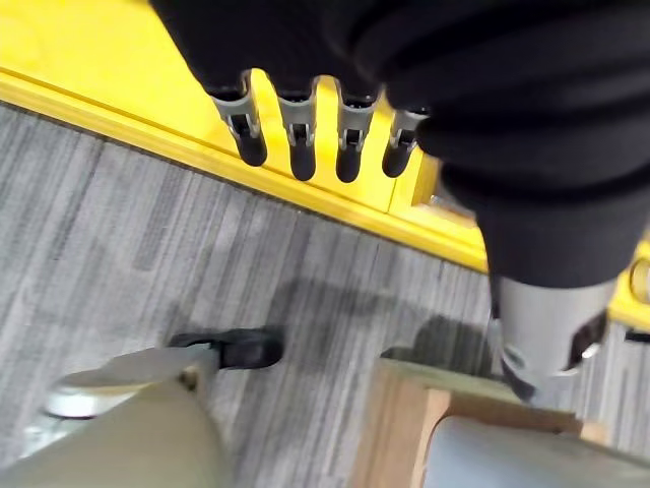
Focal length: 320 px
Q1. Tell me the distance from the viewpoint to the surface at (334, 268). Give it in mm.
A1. roughly 625 mm

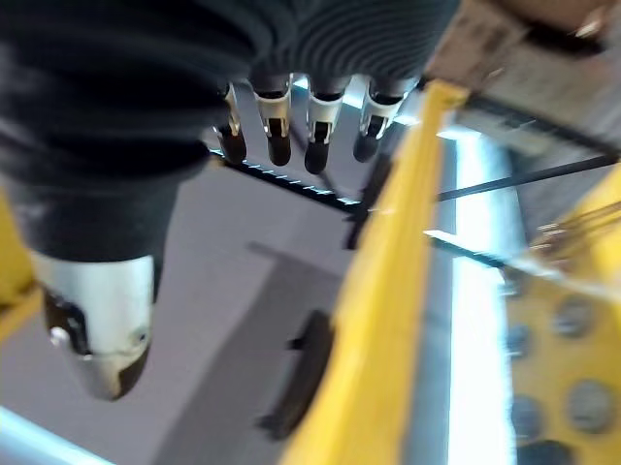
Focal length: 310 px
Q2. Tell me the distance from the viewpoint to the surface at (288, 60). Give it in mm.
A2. roughly 81 mm

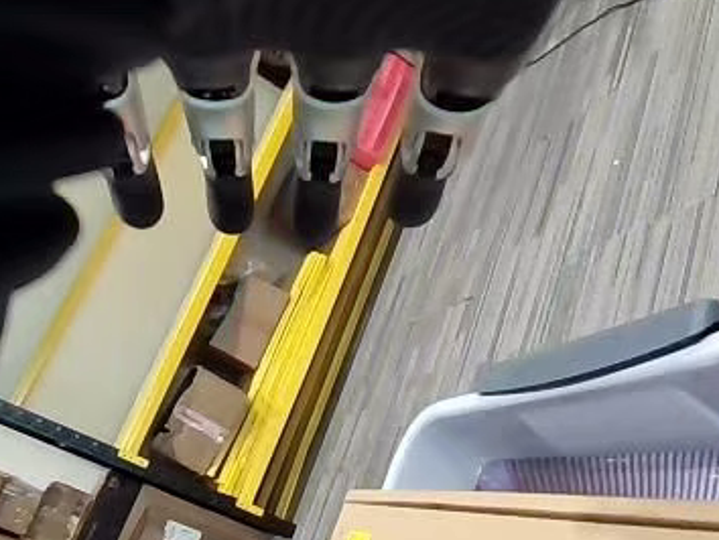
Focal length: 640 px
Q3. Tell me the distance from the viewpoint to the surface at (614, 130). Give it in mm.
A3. roughly 1600 mm

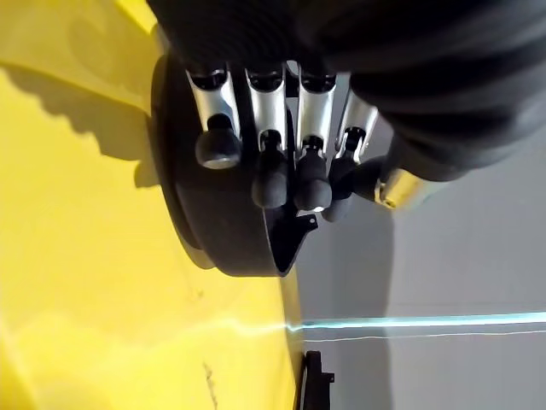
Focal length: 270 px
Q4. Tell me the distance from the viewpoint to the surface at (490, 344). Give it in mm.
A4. roughly 788 mm

